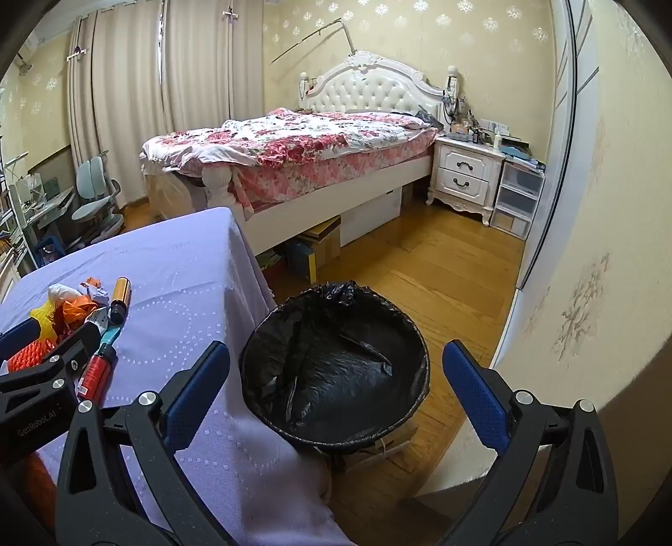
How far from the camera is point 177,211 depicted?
1.223 m

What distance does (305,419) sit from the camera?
14.44 inches

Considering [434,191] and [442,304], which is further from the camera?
[434,191]

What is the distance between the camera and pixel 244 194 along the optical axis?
74.3 cm

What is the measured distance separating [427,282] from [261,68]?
334.0 cm

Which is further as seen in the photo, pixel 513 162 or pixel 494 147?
pixel 494 147

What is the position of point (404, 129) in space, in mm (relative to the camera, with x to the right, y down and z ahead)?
(412, -869, 1385)

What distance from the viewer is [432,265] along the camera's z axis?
130.1cm

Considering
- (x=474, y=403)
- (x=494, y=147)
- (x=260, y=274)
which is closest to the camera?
(x=474, y=403)

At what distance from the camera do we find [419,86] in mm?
1759

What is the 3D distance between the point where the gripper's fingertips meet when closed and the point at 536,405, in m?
0.096

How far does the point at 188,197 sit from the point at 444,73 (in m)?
2.182

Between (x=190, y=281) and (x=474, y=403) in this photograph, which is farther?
(x=190, y=281)

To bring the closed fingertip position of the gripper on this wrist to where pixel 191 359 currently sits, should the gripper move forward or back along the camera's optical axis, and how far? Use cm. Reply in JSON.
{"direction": "forward", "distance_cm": 6.5}

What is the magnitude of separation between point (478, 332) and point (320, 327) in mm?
797

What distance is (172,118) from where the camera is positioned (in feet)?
6.802

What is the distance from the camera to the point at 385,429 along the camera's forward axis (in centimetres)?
25.9

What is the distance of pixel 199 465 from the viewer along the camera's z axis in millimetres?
121

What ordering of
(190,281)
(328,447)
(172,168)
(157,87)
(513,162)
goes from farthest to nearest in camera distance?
(157,87) > (513,162) > (172,168) > (190,281) > (328,447)

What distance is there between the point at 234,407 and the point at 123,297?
203 mm

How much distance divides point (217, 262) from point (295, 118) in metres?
1.857

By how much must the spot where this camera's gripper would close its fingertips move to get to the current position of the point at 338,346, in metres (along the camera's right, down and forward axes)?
(0.001, 0.098, 0.321)

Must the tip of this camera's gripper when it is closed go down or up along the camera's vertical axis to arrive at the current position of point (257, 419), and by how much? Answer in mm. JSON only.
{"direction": "down", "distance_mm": 125}

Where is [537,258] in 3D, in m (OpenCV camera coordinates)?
(0.949, -0.060, 0.959)

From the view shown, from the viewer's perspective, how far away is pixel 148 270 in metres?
0.306

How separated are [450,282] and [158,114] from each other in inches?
123.42

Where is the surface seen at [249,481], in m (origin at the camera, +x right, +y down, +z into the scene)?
(-0.061, 0.148, 0.129)
